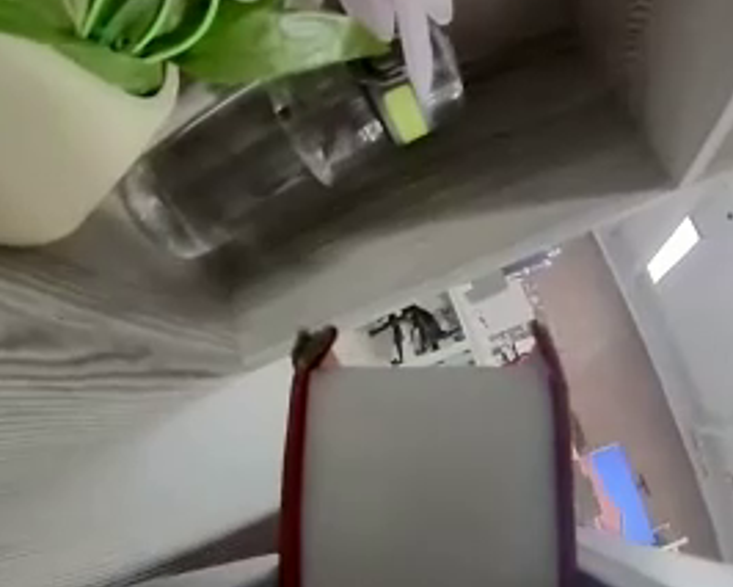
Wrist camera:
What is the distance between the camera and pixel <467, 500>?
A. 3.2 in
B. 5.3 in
A
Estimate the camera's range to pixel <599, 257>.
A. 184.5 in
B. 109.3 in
A
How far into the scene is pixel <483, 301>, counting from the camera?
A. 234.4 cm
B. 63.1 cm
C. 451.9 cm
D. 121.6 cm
A
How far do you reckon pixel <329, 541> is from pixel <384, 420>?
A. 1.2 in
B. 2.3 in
A
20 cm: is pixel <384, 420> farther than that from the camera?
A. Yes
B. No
B
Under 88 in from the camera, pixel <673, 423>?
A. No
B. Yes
A
